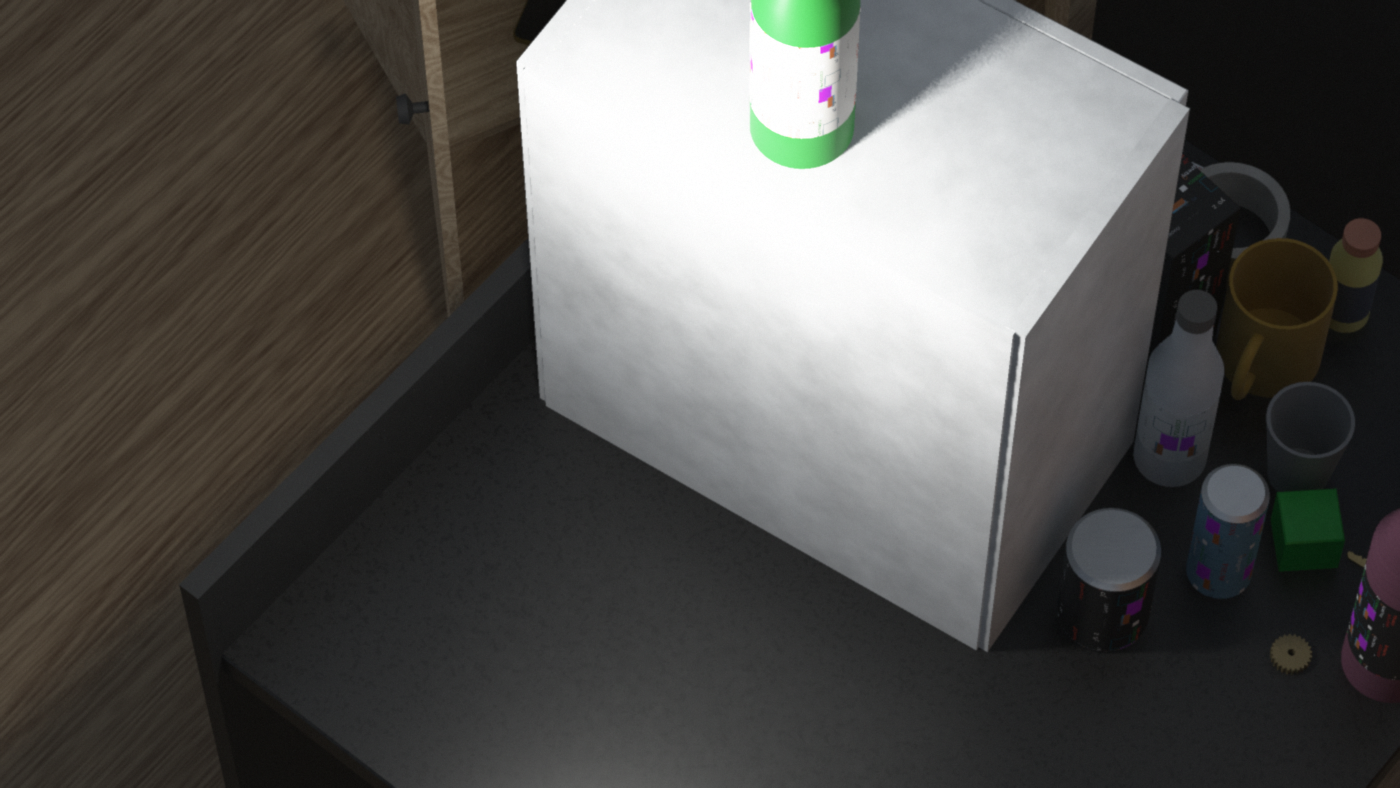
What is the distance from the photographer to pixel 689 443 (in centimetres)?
341.8

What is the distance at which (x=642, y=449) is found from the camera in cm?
347.7

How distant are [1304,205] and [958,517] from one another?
1168mm

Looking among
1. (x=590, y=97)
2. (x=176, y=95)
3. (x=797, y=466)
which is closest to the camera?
(x=590, y=97)

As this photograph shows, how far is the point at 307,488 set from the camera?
11.004 ft

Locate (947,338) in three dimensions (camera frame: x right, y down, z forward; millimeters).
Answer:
(177, -40, 3046)

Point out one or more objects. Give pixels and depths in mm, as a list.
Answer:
- can (1227, 531): 3326 mm
- cup (1306, 435): 3478 mm

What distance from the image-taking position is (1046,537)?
3.38 metres

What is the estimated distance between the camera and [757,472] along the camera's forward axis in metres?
3.39

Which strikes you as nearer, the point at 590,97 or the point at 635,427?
the point at 590,97

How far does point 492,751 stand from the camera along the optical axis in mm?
3359

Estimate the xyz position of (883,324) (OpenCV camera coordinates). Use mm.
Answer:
(133, -50, 3085)

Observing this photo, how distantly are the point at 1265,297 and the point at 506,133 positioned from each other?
1.15 meters

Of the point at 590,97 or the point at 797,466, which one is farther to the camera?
the point at 797,466

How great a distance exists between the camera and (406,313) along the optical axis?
4350mm

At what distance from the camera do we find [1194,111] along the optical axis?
14.162 ft

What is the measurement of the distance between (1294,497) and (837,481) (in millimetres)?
384

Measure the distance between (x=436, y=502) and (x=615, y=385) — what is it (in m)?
0.18
